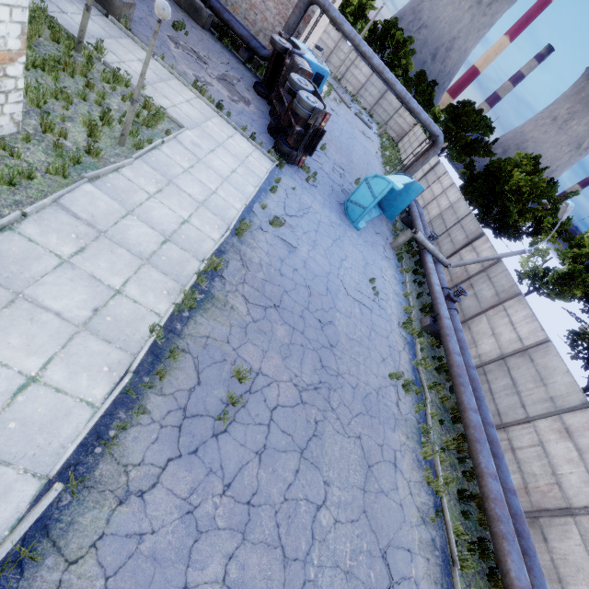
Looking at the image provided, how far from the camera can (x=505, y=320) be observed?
14062 mm

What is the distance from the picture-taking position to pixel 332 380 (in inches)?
325

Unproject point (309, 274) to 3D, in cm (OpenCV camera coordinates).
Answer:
(54, -70, 1041)

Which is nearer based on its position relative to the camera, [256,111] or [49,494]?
[49,494]

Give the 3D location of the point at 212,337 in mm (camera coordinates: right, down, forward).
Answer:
(-1838, 955, 6570)

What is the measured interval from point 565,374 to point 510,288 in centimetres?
517

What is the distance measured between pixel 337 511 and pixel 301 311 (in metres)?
4.98

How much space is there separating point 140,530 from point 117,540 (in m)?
0.29

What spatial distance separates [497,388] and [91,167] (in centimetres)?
1624

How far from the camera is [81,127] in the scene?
739 cm

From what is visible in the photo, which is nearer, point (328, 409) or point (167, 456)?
point (167, 456)

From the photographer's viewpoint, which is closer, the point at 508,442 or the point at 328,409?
the point at 328,409

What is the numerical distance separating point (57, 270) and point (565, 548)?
1479 centimetres

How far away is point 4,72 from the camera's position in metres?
5.21

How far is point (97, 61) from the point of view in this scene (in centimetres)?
930

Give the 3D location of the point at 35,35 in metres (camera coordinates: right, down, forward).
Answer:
(-7.12, -7.12, 8.09)

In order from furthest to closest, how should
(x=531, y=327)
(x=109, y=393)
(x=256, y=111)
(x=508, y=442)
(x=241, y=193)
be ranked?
(x=256, y=111) → (x=531, y=327) → (x=508, y=442) → (x=241, y=193) → (x=109, y=393)

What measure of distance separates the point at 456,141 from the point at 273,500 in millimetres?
41355

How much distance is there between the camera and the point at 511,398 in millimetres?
11953

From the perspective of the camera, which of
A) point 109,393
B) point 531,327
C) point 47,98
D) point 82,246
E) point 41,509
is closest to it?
point 41,509

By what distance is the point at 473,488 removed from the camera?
9.73m

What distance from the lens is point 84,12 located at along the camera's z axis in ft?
26.9

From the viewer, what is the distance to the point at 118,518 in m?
4.09
